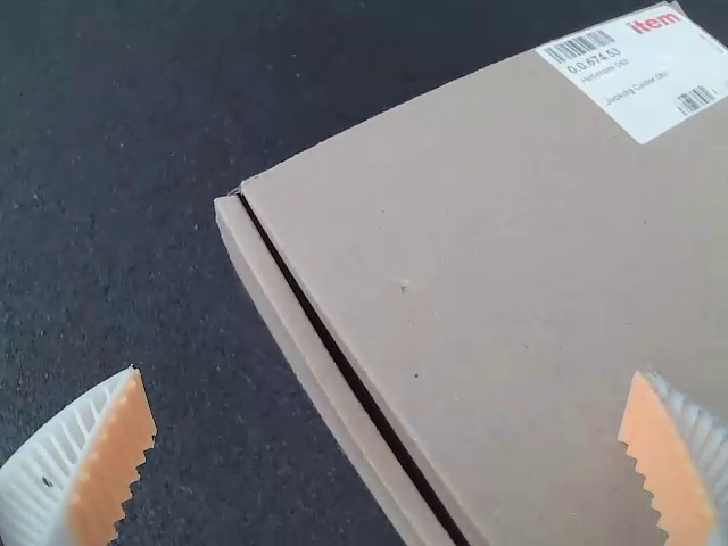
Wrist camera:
Query: For this image, is the point at <549, 230> less than 200 mm away from the camera?
Result: yes
Query: Is the point at <167, 182> more remote from the camera than the point at <403, 416>?
Result: yes
Query: Does the point at <122, 248> fall at a range of less than 300 mm from the camera?
Result: yes
Query: I need to know: is the point at <75, 241> over 170 mm from the camera?
Result: yes
Query: I'd like to know which is nearer the camera: the point at <209, 478> or the point at <452, 269>.
Result: the point at <452, 269>
Query: How far off is the point at <549, 230> from the point at <75, 241>?
Result: 179 mm
Query: What's the 3D distance the point at <452, 269> to the point at <209, 478>?
Result: 130 mm
